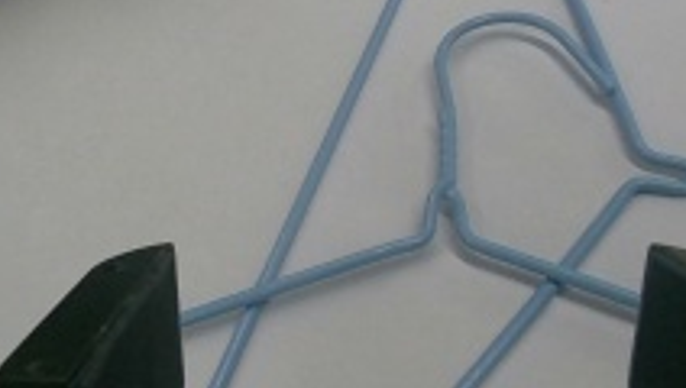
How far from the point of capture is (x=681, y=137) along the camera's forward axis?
22.9 centimetres

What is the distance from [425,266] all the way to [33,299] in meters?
0.126

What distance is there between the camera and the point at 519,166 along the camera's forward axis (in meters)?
0.230

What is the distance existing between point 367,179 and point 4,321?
0.412 ft

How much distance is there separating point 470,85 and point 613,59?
5.1 cm

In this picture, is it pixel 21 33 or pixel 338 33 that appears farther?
pixel 21 33

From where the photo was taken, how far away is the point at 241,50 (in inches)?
11.20

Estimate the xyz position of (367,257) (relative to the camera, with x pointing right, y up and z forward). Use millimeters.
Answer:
(7, -20, 214)

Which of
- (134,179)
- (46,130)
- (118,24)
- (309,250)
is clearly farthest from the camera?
(118,24)

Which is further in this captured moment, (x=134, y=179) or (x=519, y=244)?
(x=134, y=179)

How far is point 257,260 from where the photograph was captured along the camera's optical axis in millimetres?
222

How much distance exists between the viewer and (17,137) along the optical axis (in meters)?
0.272

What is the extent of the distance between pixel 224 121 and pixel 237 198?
0.122 ft

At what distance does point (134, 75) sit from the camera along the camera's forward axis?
0.933 feet

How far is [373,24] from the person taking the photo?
0.930 feet

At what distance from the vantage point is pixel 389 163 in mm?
239

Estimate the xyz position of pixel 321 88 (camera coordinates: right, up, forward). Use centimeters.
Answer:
(-0.8, 3.8, 26.5)

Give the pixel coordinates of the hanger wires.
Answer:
(561, 269)
